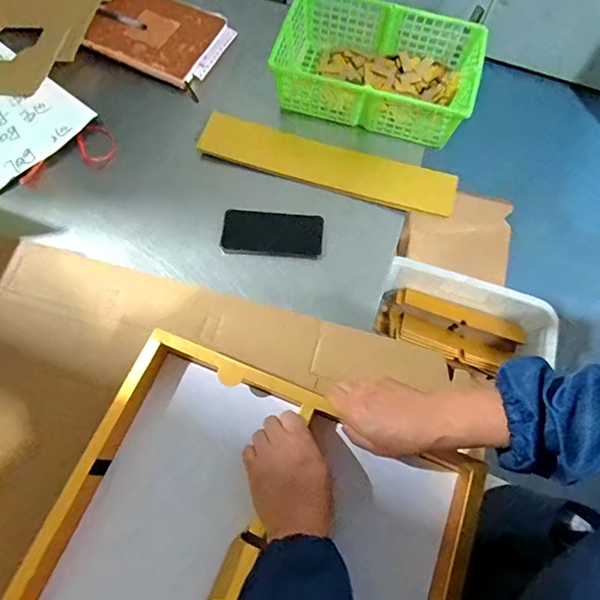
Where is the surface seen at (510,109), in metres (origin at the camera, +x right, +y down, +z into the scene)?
(0.785, -0.710, 1.630)

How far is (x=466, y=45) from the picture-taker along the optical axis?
2.505ft

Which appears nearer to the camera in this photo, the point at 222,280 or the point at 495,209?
the point at 222,280

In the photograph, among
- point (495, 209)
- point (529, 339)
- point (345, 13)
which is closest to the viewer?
point (345, 13)

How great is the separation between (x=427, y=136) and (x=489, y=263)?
884mm

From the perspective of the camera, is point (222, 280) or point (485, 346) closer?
point (222, 280)

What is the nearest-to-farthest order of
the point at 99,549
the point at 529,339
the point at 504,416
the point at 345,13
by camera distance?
1. the point at 504,416
2. the point at 99,549
3. the point at 345,13
4. the point at 529,339

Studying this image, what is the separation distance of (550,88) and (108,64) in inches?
60.82

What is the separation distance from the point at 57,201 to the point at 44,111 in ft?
0.61

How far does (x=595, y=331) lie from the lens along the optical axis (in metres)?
1.47

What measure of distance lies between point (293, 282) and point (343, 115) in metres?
0.31

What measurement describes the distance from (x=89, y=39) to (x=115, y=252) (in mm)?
427

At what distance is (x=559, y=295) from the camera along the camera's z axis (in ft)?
5.16

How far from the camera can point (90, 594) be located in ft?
1.46

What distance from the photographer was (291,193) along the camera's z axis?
72.7cm

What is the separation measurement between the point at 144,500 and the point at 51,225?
45.9 centimetres

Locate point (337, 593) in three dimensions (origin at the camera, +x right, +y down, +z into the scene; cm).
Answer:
(3.0, 23.5, 34.8)

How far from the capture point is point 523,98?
1.61 meters

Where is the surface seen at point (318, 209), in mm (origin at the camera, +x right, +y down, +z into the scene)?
(31, -147, 712)

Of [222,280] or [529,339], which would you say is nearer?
[222,280]

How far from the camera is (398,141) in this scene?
0.77m

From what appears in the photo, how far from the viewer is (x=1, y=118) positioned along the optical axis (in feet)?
2.53

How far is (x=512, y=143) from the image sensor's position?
166.2 cm
